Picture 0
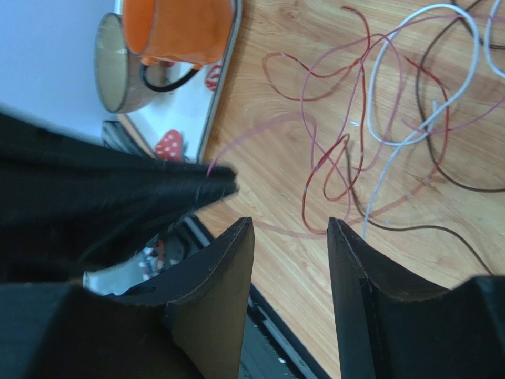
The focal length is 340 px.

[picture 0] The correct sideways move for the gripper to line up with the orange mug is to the left.
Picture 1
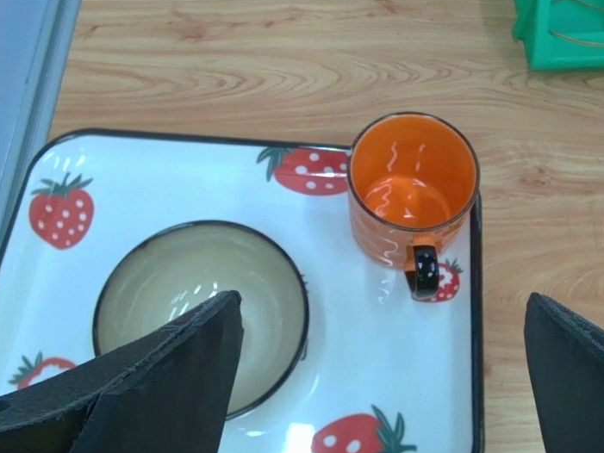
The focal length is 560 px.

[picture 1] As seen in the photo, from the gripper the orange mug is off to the right.
